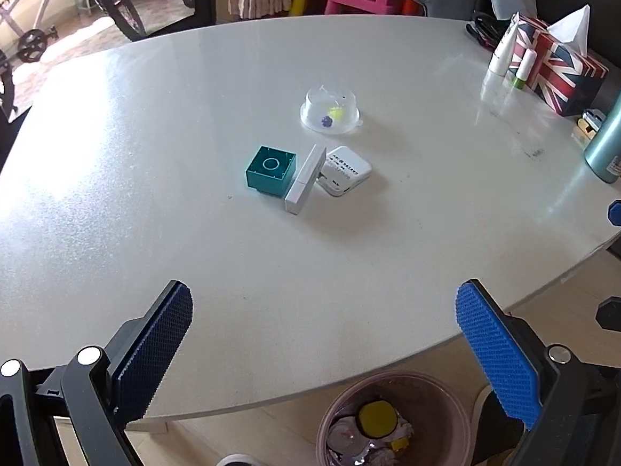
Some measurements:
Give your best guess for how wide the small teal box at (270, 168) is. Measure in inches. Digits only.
1.5
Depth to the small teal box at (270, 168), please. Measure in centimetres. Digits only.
26.1
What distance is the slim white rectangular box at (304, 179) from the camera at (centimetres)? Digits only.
24.9
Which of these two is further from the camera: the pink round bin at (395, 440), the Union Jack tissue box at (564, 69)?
pink round bin
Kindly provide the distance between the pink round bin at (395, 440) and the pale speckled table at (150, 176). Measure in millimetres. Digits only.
580
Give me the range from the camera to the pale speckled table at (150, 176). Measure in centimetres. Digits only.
26.8
